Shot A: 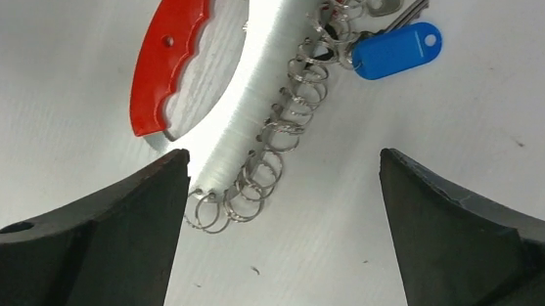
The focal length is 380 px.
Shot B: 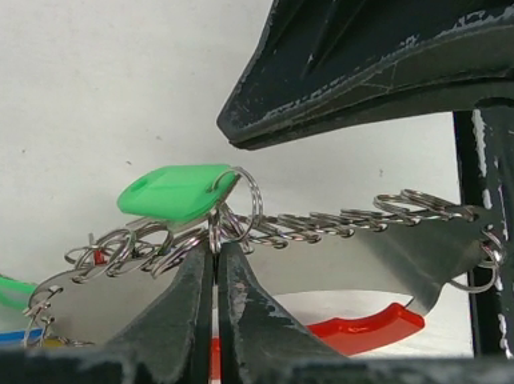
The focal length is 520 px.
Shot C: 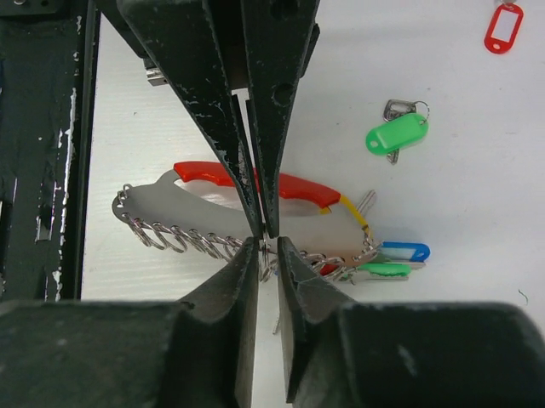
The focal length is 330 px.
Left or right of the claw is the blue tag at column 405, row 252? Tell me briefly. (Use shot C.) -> Should be right.
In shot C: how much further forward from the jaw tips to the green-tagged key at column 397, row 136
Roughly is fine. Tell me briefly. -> Looks like 0.11 meters.
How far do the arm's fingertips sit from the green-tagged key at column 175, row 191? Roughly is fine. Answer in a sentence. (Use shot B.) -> Distance is 0.02 meters.
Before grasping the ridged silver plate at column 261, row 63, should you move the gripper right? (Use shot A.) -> no
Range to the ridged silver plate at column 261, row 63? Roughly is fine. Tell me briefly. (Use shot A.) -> 0.21 meters.
